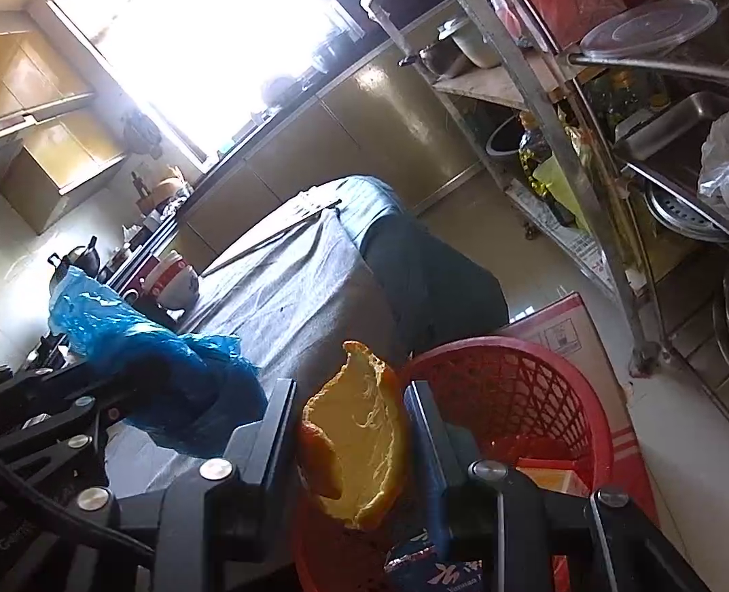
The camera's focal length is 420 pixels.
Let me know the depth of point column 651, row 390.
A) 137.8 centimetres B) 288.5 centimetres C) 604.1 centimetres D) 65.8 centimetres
D
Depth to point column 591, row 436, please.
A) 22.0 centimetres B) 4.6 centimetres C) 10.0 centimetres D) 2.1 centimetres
A
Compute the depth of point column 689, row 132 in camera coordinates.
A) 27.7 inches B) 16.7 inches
B
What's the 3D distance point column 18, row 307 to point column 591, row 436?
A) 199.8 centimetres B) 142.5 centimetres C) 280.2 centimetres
A
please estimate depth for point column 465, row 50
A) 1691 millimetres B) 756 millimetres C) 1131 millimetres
B
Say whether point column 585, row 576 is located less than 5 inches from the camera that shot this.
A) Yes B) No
A
